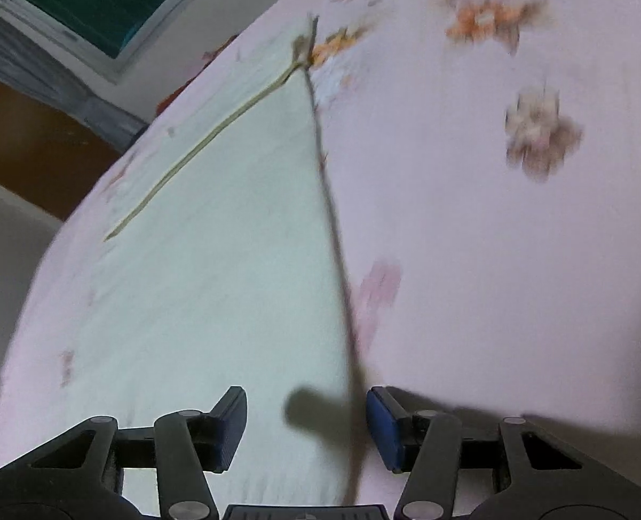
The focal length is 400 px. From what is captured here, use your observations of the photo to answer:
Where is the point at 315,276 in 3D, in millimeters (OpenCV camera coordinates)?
(-3, 9, 212)

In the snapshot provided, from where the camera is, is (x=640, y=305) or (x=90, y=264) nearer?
(x=640, y=305)

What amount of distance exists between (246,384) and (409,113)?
0.19 m

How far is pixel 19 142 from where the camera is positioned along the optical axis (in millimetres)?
1977

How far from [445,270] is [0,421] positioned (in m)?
0.96

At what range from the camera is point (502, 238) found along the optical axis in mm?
154

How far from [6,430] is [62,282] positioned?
338mm

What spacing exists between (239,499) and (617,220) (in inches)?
8.21

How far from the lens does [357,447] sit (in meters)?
0.15

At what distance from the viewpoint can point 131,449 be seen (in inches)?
3.15

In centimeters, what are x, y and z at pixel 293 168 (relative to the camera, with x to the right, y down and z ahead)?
(-1.9, -6.7, 28.6)

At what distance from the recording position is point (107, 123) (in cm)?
196.6

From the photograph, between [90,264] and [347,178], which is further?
[90,264]

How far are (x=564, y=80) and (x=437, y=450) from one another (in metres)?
0.19

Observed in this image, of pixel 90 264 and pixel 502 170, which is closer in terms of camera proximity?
pixel 502 170

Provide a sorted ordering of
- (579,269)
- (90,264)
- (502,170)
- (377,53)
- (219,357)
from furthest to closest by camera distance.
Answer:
(90,264)
(377,53)
(219,357)
(502,170)
(579,269)

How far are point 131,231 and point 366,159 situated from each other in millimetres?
371

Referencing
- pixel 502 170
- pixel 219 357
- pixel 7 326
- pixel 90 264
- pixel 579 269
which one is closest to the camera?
pixel 579 269

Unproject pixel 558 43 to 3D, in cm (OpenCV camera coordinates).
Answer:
(13.9, -13.1, 17.8)

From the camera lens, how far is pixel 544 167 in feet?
0.51

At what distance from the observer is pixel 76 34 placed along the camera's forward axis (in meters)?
1.69

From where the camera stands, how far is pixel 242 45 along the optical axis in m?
0.61

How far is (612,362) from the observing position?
0.10 meters
